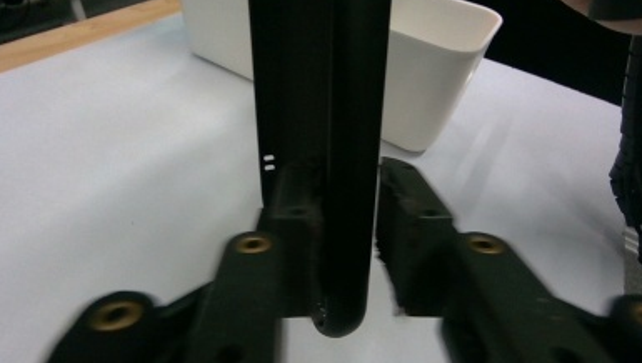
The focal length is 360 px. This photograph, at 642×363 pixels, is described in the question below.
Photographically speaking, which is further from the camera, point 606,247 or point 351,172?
point 606,247

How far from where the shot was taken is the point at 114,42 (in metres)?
0.37

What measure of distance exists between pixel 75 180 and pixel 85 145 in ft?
0.12

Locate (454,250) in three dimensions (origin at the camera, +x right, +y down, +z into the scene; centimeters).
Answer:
(2.7, 1.4, 7.3)

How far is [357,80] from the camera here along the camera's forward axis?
74 millimetres

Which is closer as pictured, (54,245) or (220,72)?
(54,245)

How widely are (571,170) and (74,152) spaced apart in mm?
401

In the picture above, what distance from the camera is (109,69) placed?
334mm

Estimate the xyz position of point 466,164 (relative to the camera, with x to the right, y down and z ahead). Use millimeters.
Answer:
(121, -15, 304)

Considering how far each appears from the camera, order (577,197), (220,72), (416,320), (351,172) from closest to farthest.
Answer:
(351,172) → (416,320) → (577,197) → (220,72)

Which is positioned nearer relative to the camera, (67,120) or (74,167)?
(74,167)

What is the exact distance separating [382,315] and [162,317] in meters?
0.16

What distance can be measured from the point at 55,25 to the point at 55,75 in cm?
171.8

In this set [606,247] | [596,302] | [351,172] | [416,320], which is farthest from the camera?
[606,247]

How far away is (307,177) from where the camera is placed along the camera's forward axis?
0.10 meters

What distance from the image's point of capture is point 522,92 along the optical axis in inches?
15.98

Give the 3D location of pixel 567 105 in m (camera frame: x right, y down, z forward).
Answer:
(0.269, -0.083, 0.397)

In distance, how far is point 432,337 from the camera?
0.20 meters

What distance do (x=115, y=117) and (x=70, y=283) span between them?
149 millimetres

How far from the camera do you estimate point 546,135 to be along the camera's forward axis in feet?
1.15

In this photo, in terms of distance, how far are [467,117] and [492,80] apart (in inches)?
3.81

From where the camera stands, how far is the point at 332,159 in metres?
0.08

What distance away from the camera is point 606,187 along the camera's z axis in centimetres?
30.8
